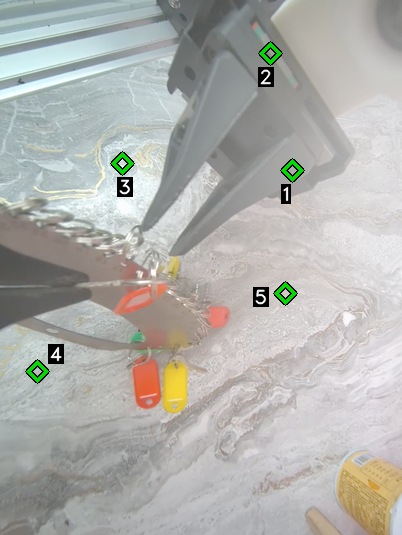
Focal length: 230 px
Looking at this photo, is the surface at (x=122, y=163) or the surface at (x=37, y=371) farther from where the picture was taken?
The surface at (x=122, y=163)
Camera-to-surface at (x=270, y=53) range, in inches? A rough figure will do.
About 4in
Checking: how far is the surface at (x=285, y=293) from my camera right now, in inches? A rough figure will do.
About 11in
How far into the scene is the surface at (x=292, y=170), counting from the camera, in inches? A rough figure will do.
About 5in
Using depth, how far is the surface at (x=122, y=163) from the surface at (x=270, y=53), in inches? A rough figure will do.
About 7in
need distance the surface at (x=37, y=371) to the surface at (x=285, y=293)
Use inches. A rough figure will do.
About 10in
